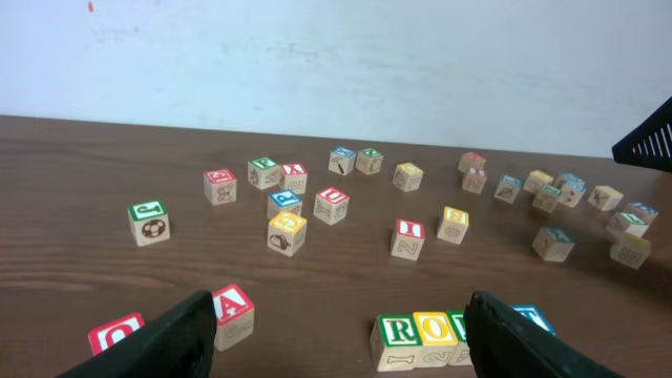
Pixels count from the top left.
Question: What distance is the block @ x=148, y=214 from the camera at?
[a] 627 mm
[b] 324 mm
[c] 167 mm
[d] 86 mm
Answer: b

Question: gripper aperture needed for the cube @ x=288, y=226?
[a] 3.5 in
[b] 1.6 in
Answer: b

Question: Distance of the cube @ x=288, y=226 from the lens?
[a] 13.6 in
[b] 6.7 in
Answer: a

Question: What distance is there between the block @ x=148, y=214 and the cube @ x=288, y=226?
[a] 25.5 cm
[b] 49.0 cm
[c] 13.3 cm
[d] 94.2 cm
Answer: c

